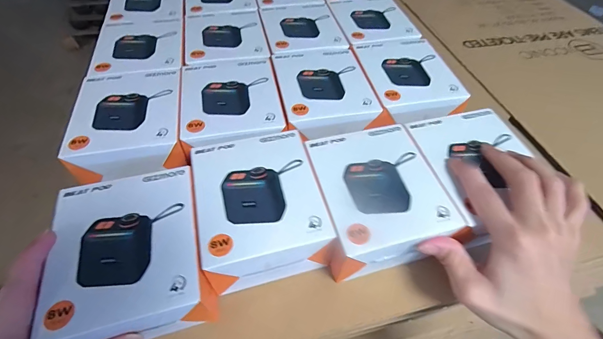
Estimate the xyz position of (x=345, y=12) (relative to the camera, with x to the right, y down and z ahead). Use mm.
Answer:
(60, -214, 423)

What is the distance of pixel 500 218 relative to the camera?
0.719 feet

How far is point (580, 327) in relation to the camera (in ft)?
0.698

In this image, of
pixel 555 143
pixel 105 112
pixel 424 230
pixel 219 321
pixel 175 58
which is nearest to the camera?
pixel 424 230

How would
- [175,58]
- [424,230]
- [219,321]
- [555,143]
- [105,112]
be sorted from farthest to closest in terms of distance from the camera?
[555,143]
[175,58]
[105,112]
[219,321]
[424,230]

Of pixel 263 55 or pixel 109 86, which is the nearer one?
pixel 109 86

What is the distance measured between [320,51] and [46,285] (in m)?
0.329

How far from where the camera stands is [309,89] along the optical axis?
32.6cm

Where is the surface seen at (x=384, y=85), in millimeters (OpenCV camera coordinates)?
(89, -90, 331)

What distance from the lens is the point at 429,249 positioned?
0.771 feet

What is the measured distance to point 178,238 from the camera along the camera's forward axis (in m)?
0.223

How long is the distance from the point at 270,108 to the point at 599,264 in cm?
53.0

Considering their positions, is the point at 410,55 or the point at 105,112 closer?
the point at 105,112

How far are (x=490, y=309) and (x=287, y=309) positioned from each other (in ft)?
0.499

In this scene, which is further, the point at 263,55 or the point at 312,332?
the point at 263,55

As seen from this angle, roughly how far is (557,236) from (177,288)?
26.3 centimetres

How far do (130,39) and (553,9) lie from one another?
2.379 feet

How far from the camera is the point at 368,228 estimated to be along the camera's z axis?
0.760ft

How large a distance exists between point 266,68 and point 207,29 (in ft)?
0.360

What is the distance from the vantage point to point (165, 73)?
1.101ft

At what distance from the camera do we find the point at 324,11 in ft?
1.388

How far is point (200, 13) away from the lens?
410 mm

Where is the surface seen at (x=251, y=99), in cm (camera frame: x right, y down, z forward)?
(-5.1, -7.1, 31.5)
